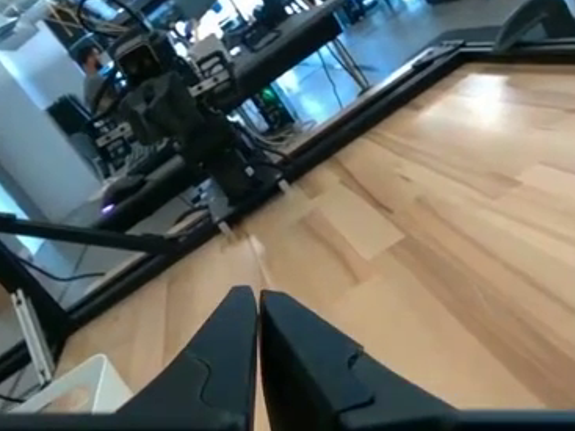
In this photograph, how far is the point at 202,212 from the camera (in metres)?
0.812

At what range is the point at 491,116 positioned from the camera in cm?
57.9

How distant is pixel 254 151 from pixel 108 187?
465 millimetres

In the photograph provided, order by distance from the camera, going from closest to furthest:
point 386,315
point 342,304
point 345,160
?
point 386,315 < point 342,304 < point 345,160

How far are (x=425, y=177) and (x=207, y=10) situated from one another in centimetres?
88.6

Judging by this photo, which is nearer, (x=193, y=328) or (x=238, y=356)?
(x=238, y=356)

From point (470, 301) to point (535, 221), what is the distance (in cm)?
8.5

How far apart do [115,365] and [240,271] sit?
0.187 metres

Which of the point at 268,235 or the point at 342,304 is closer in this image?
the point at 342,304

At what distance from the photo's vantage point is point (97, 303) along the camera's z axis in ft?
2.476

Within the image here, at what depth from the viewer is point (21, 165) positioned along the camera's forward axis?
5.174m

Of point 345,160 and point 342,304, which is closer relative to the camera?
point 342,304

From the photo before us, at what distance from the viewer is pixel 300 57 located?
1.053 metres

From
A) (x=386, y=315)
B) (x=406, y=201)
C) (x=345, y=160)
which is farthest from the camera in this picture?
(x=345, y=160)

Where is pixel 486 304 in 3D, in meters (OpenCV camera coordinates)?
(0.130, 0.059, 0.358)

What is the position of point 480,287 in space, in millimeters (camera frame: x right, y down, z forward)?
(131, 50, 374)

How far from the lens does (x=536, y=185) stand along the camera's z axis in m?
0.437

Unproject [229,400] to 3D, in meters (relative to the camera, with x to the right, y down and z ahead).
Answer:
(-0.007, 0.022, 0.060)

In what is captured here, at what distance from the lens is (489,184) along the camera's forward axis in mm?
475

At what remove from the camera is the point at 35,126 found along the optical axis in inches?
204.74

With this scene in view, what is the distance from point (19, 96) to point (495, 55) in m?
5.529

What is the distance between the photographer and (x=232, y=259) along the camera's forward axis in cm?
64.7

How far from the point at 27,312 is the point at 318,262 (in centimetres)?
46.4
